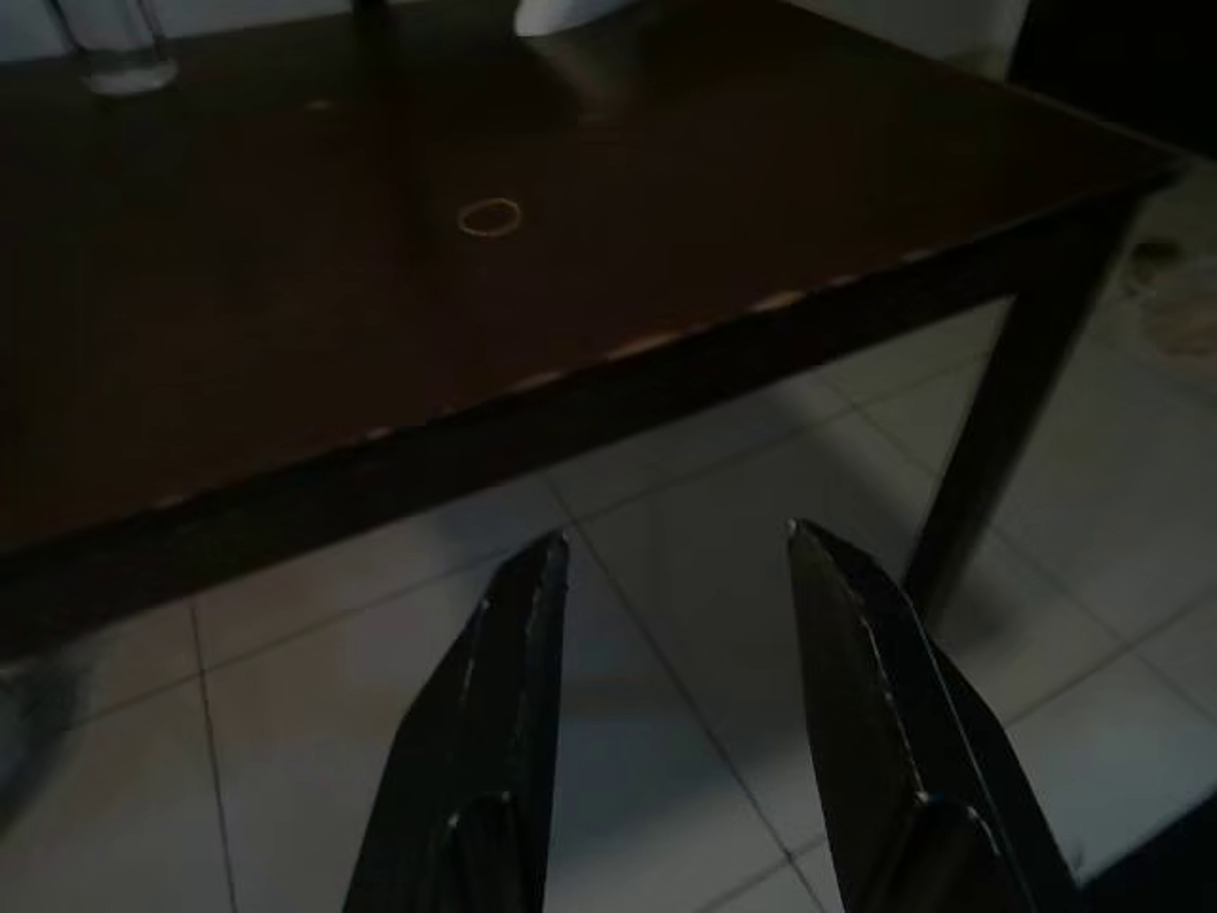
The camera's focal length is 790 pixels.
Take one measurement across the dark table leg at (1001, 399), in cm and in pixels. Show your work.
Real span ≈ 4.9 cm
Endpoints: (978, 389), (1037, 416)
Span in the image = sqrt((1037 - 978)^2 + (416 - 389)^2) = 65 px
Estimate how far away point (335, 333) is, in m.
0.36
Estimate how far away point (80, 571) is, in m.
0.29
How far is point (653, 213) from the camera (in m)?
0.43
